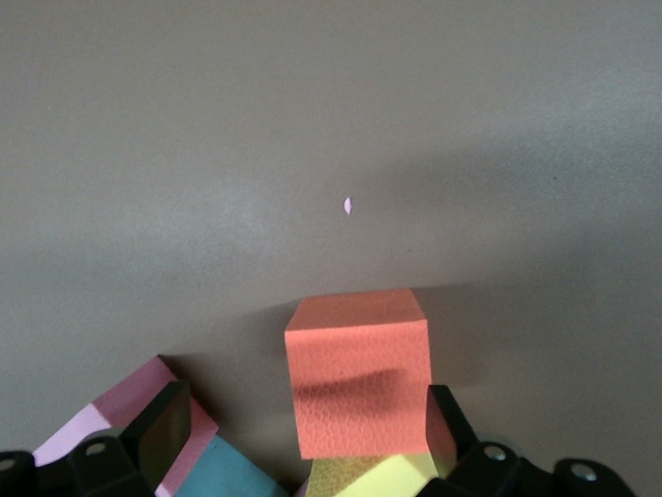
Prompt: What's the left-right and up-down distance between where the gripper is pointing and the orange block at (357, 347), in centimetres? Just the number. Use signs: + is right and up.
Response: [+2.0, +2.3]

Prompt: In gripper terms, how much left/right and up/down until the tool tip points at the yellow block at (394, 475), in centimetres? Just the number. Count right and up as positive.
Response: [+3.7, -3.8]

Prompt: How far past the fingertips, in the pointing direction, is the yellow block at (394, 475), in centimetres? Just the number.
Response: 0.9

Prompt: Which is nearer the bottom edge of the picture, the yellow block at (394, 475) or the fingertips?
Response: the yellow block at (394, 475)

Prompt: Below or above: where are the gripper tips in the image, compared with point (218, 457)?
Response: above

